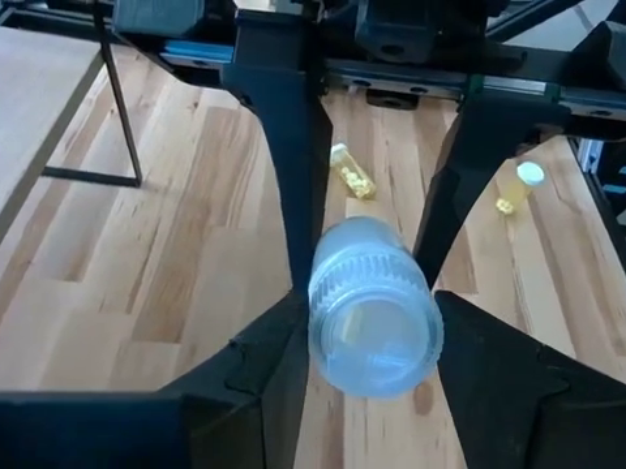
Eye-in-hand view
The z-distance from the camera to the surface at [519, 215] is 47 cm.
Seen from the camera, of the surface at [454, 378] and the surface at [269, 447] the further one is the surface at [454, 378].
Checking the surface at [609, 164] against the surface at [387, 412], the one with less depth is the surface at [387, 412].
